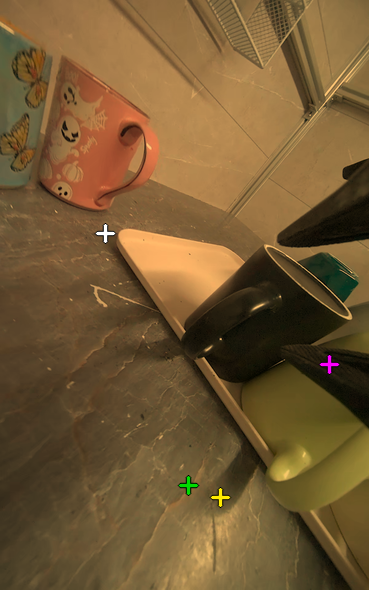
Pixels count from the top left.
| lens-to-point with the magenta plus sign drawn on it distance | 3 in |
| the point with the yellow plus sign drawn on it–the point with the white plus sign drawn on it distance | 10 in |
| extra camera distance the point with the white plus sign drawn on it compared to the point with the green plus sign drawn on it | 5 in |
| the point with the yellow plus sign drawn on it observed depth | 5 in |
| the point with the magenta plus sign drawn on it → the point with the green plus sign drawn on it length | 4 in |
